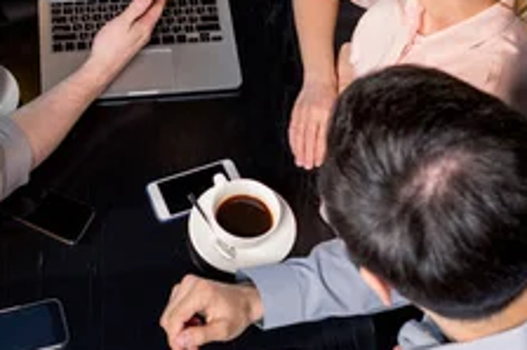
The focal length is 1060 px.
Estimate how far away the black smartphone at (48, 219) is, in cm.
164.6
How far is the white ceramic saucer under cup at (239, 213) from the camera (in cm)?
159.1
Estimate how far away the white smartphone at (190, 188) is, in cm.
165.5
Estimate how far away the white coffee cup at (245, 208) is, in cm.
162.8
